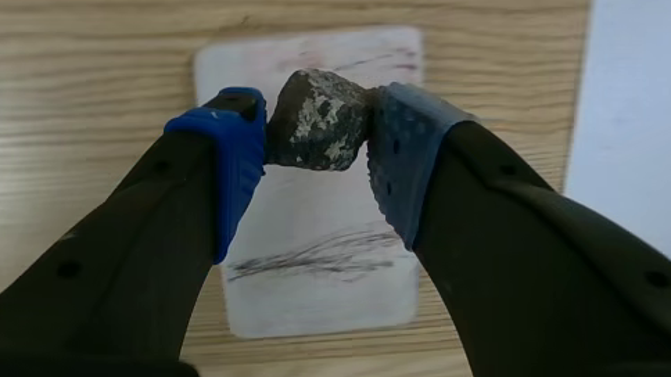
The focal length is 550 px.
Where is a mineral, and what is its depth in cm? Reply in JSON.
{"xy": [319, 121], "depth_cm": 12.1}
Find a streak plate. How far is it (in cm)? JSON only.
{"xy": [308, 298], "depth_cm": 17.2}
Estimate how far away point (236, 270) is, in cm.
16.6
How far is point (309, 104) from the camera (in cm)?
12.1
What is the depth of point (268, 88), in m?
0.145
